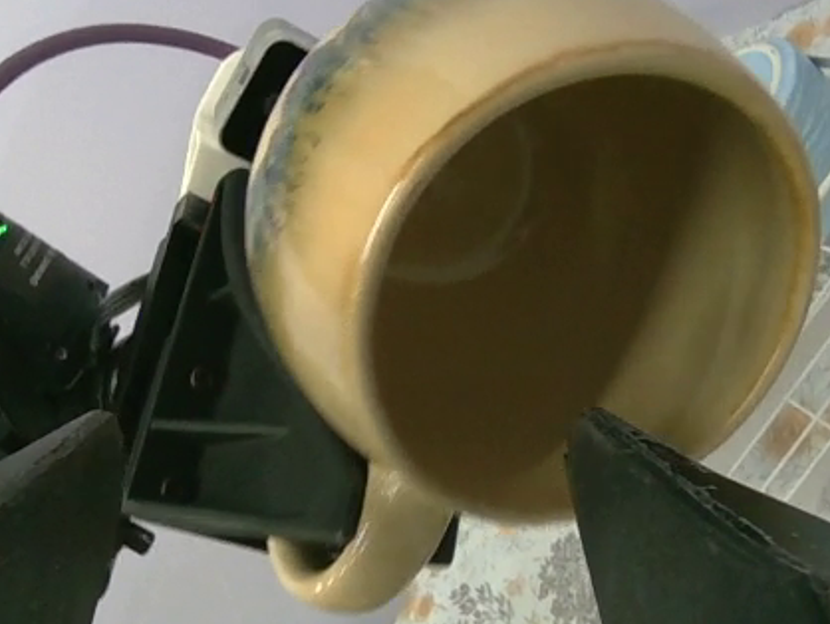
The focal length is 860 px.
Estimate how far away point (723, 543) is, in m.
0.089
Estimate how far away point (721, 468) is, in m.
0.556
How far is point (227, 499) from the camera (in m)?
0.203
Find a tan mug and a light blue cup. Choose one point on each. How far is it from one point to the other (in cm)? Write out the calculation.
Tan mug: pixel (537, 211), depth ≈ 19.1 cm
Light blue cup: pixel (823, 112), depth ≈ 46.8 cm
Difference across the image ≈ 23.6 cm
Depth difference = 46.8 − 19.1 = 27.7 cm
Straight-line distance = √(difference across the image² + depth difference²) = √(23.6² + 27.7²) = 36.4 cm
